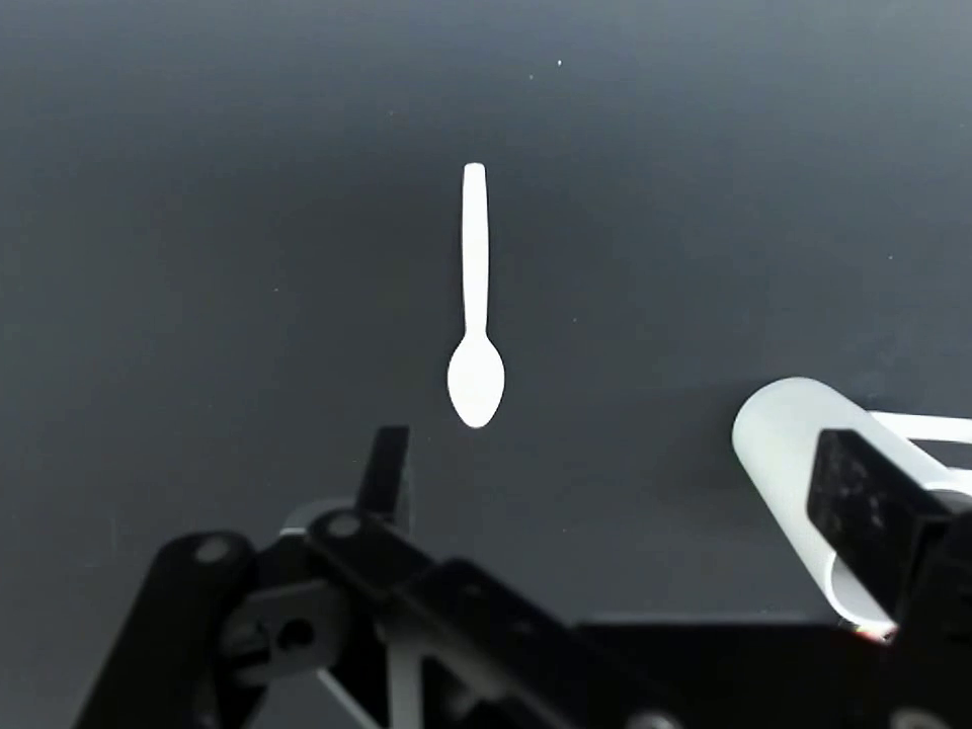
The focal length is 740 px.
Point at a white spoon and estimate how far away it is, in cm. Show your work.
Location: (474, 295)
Endpoints: (475, 163), (475, 428)
Span in pixels = 428 − 163 = 265 px
Actual span ≈ 15.3 cm
Depth = focal length × actual span ÷ span in pixels = 740 × 15.3 ÷ 265 = 42.7 cm
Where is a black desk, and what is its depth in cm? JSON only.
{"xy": [131, 305], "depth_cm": 39.6}
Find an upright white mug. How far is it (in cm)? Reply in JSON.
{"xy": [783, 460], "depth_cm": 38.7}
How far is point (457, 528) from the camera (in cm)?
47.3
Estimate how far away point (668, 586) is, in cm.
50.5
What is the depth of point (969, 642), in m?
0.084
